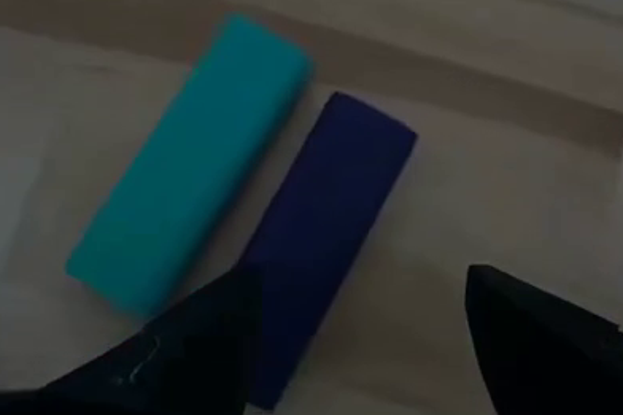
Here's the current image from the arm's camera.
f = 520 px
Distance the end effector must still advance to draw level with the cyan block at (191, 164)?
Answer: 22 millimeters
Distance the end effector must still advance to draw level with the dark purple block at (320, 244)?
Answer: 11 millimeters
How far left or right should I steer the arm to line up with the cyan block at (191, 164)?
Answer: 41 millimeters to the left
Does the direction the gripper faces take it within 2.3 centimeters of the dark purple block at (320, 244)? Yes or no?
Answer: Yes
